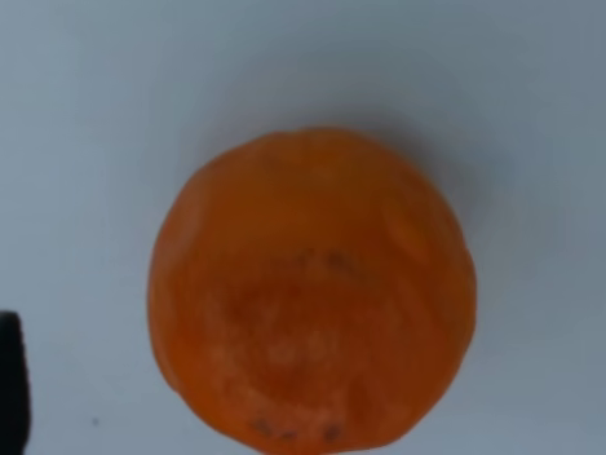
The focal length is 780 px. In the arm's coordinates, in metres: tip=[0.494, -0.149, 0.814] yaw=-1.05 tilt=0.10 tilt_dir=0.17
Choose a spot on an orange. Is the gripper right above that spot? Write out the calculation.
Orange: pixel (313, 288)
Going straight down, the gripper lands at: (309, 242)
Offset right in the image ≈ 0.001 m
Offset up in the image ≈ -0.008 m
Image right, in the arm's axes = (cos(yaw), sin(yaw)) = (cos(-1.05), sin(-1.05)) = (0.498, -0.867)
Image up, in the arm's axes = (-sin(yaw), cos(yaw)) = (0.867, 0.498)
Move = offset right · image right + offset up · image up = 0.001 · (0.498, -0.867) + (-0.008) · (0.867, 0.498) = (-0.006, -0.005) m
New position = tip + move = (0.494, -0.149) + (-0.006, -0.005) = (0.488, -0.154) m
Length of the move = √((-0.006)² + (-0.005)²) = 0.008 m
Lined up (within 0.02 m)? 0.008 < 0.02, so yes
